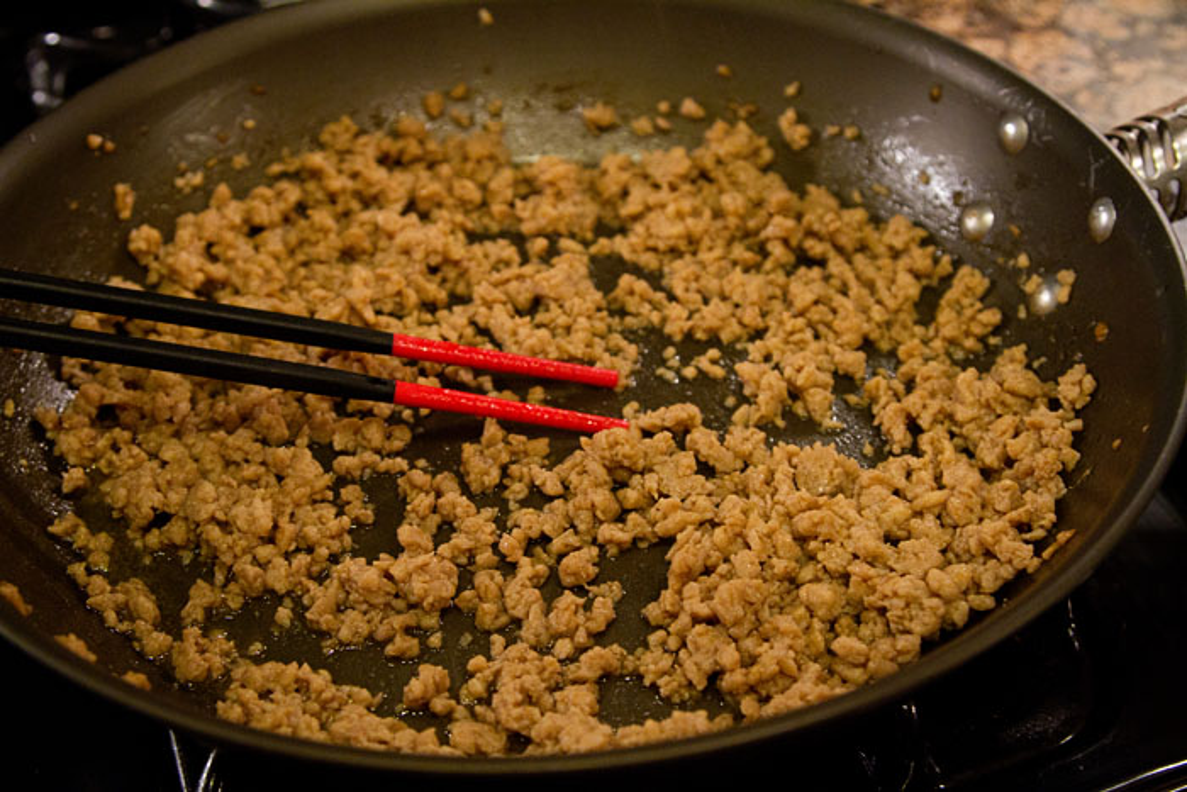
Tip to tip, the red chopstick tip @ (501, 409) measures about 5.6 centimetres.
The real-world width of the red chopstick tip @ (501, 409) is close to 0.5 centimetres.
